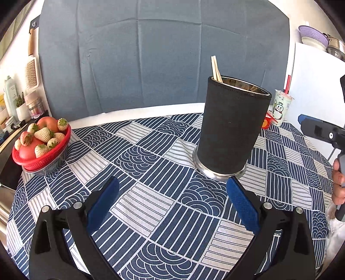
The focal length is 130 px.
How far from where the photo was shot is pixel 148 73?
0.38m

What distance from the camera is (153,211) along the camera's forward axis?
0.17 m

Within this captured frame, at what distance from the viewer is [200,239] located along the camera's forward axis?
13.9 centimetres

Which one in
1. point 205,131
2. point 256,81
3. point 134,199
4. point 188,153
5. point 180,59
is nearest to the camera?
point 134,199

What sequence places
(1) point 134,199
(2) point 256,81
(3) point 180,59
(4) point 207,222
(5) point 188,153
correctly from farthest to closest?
(2) point 256,81
(3) point 180,59
(5) point 188,153
(1) point 134,199
(4) point 207,222

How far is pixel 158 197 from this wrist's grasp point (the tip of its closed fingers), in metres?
0.09

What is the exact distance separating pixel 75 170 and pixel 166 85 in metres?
0.37

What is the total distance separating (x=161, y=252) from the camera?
0.403ft

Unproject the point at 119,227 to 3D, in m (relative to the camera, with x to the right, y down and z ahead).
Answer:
(-0.074, 0.122, 0.146)

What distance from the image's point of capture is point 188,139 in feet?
1.04

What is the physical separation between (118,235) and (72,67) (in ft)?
1.53

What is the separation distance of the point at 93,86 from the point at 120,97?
0.10 metres

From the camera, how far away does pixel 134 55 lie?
33.1 centimetres

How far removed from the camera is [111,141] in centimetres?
29.9

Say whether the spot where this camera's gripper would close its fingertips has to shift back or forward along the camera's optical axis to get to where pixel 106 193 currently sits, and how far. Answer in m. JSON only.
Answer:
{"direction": "back", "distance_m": 0.047}

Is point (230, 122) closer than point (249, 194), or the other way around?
point (249, 194)

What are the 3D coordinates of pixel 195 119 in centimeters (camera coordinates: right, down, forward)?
(7.3, -6.3, 39.8)

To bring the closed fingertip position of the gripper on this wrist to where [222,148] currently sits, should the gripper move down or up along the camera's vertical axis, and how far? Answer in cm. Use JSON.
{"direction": "up", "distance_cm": 2.3}

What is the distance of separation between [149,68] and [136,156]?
27.9cm

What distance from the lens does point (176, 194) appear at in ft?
0.65

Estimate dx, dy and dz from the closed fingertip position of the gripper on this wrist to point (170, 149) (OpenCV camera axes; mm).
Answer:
(-2, -15, 156)

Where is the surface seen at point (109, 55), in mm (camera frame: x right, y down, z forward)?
(-188, -256, 309)

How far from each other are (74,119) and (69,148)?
0.19 metres

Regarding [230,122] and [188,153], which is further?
[188,153]

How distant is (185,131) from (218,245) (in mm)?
269

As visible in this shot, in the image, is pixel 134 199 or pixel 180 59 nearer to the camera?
pixel 134 199

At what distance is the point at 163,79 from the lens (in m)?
0.40
